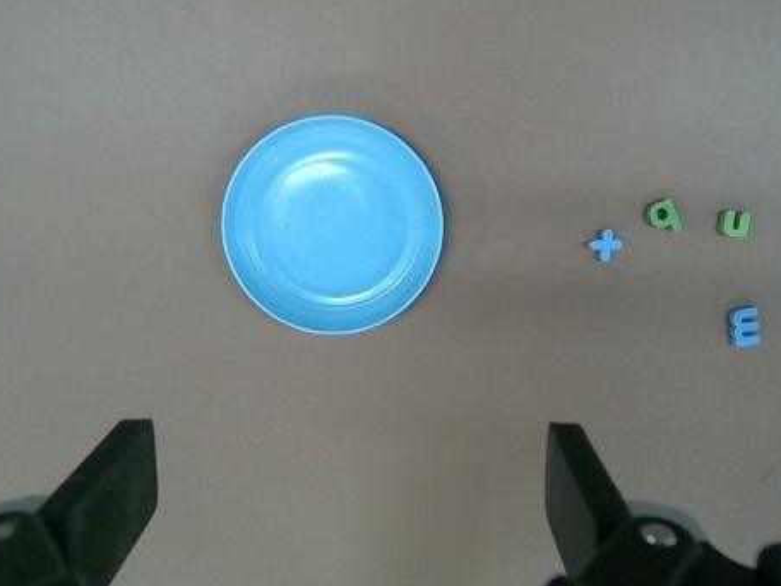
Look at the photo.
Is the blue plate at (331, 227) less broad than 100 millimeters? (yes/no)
No.

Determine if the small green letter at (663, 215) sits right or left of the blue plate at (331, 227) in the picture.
Right.

